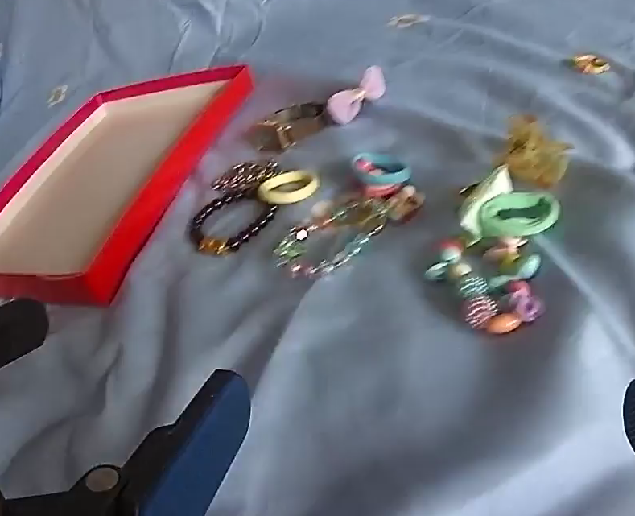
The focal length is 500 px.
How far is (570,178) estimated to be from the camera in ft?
0.754

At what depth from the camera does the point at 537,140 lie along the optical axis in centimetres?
23.1

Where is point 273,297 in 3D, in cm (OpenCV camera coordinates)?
(-2.1, 1.8, 23.2)

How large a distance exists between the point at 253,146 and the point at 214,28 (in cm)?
33.2

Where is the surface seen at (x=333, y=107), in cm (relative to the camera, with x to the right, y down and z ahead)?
(0.9, -10.7, 34.5)

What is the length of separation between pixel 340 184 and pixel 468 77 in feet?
0.476

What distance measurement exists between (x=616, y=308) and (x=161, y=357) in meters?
0.199

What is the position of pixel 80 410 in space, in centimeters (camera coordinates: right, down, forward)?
(-12.0, 7.3, 21.6)

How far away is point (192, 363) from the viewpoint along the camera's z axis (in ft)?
0.698

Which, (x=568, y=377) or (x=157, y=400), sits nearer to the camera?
(x=568, y=377)

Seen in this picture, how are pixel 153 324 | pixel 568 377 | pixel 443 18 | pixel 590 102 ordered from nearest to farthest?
pixel 568 377, pixel 153 324, pixel 590 102, pixel 443 18

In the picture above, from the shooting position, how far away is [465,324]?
18.7cm

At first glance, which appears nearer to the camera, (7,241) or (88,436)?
(88,436)

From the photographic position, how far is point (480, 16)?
44.1cm

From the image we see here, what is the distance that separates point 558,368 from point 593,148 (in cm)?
16.4

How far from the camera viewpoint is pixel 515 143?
240 mm

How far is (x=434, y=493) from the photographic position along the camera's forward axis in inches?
5.32

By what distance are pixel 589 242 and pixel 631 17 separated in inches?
13.79

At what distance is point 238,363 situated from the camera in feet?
0.667

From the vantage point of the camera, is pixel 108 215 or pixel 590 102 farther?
pixel 108 215

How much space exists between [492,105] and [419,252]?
5.93 inches

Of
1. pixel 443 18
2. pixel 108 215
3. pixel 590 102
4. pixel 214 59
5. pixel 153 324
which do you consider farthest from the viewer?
pixel 214 59

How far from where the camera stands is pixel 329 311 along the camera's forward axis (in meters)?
0.213
